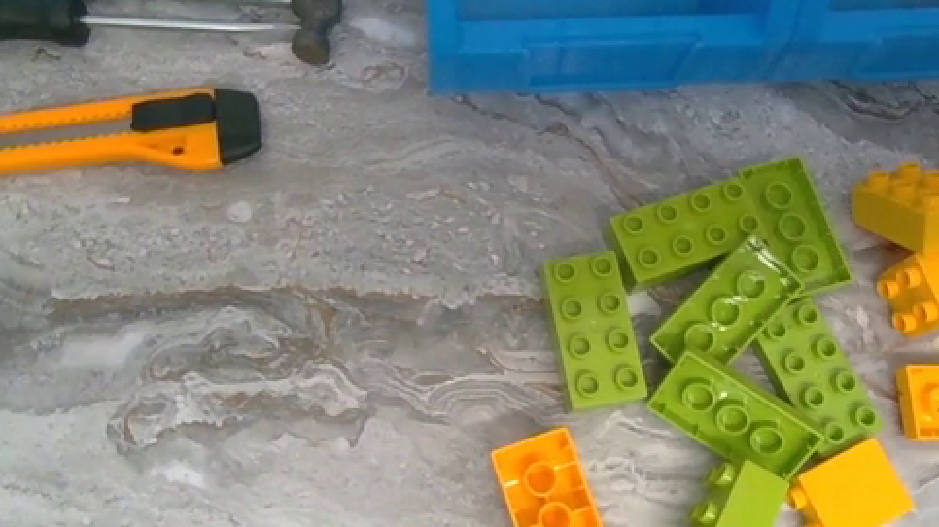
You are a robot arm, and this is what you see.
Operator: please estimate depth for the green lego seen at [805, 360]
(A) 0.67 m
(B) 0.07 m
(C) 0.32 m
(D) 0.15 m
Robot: C
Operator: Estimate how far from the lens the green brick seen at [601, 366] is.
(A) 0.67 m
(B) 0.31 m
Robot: B
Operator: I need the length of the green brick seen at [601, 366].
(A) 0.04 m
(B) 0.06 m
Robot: B
